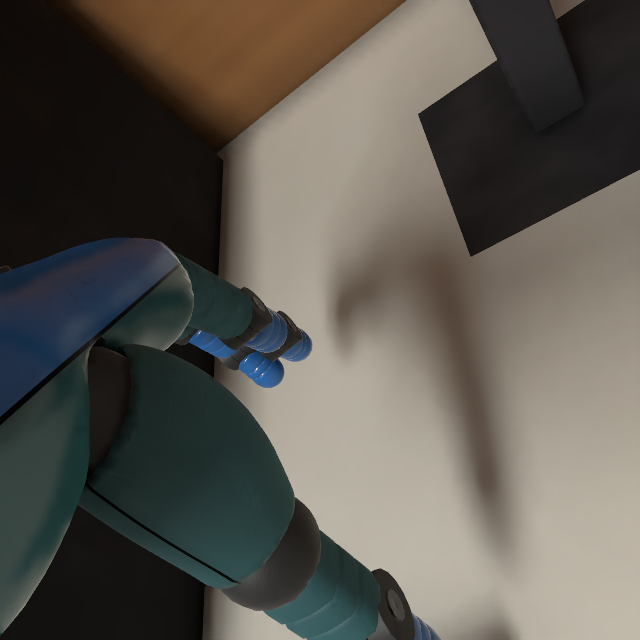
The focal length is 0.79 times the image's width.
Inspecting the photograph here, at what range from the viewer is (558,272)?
216mm

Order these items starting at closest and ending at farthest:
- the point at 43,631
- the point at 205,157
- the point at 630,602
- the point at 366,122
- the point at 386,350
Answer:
the point at 630,602, the point at 43,631, the point at 386,350, the point at 366,122, the point at 205,157

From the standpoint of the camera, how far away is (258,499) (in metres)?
0.091

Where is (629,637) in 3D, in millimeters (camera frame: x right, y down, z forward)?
(90, 93, 150)

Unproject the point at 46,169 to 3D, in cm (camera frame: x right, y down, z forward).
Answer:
(-15.5, -8.6, 29.2)

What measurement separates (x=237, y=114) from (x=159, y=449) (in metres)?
0.435

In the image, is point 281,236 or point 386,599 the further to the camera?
point 281,236

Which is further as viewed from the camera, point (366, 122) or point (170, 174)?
point (170, 174)

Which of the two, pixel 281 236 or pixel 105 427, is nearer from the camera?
pixel 105 427

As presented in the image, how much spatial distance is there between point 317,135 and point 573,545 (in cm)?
31.8

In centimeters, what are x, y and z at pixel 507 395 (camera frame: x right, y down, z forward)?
(7.5, 3.0, 20.6)

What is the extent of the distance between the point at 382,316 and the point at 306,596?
0.584ft

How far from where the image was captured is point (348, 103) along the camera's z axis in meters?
0.382

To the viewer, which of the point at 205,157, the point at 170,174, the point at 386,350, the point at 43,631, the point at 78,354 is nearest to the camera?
the point at 78,354

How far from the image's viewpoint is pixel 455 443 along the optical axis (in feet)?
0.689

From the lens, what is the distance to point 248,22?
0.401 m

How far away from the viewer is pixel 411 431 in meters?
0.225

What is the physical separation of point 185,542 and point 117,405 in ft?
0.086

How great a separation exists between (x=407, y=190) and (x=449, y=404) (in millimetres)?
136

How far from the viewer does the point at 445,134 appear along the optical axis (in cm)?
30.0

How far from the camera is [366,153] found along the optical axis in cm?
33.9

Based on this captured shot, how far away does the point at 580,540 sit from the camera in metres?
0.168

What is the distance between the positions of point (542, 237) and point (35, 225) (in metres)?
0.252
